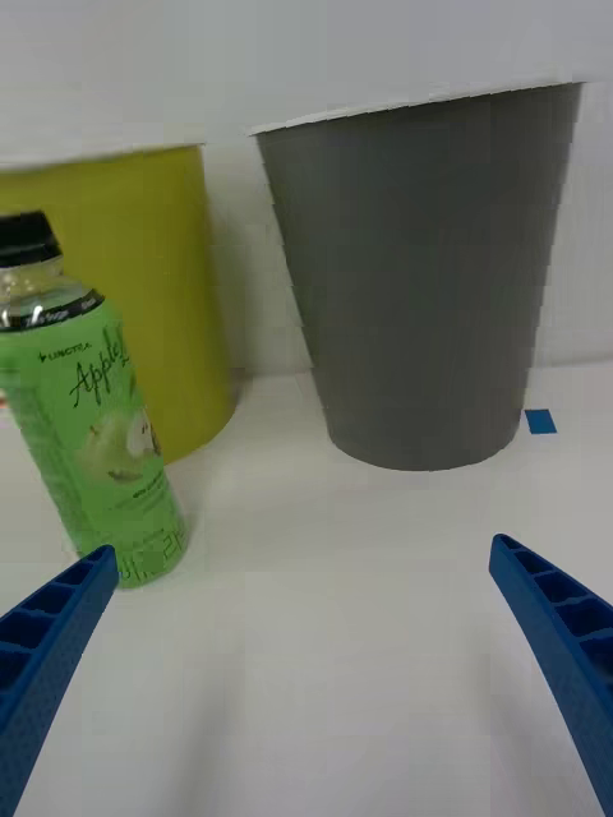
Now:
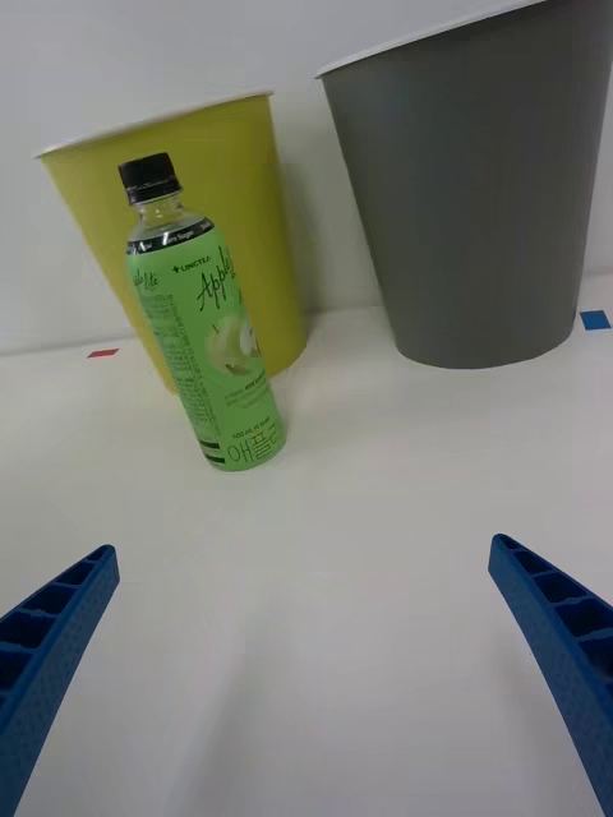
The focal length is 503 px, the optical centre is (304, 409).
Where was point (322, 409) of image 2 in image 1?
[236, 508]
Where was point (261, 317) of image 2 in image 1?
[175, 391]
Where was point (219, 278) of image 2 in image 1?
[101, 368]
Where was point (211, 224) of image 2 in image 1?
[98, 299]
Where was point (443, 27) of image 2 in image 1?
[389, 103]
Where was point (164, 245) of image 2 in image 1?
[29, 326]
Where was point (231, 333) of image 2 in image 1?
[116, 434]
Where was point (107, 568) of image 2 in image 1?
on the gripper
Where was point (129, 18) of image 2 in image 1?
[52, 42]
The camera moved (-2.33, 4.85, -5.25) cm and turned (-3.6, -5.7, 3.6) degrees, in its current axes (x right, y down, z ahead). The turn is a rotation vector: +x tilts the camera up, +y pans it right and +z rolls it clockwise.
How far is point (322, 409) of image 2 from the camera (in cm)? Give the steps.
Same point in image 1: (236, 508)
Lens distortion: small
With the camera's turn undone = (236, 508) rotated by (3.6, 5.7, -3.6) degrees = (292, 477)
Parallax in y = 477 − 409 = 68 px
Pixels from centre = 477 − 409 = 68 px
Depth = (focal length × move down − pixels from centre × move ahead) / parallax = (503 × 4.85 − 68 × (-5.25)) / 68 = (2439.55 − (-357)) / 68 = 2796.55 / 68 = 41.1 cm
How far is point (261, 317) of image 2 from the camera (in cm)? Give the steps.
Same point in image 1: (175, 391)
Lens distortion: small
With the camera's turn undone = (175, 391) rotated by (3.6, 5.7, -3.6) degrees = (225, 366)
Parallax in y = 366 − 317 = 49 px
Pixels from centre = 366 − 409 = -43 px
Depth = (focal length × move down − pixels from centre × move ahead) / parallax = (503 × 4.85 − (-43) × (-5.25)) / 49 = (2439.55 − 225.75) / 49 = 2213.8 / 49 = 45.2 cm
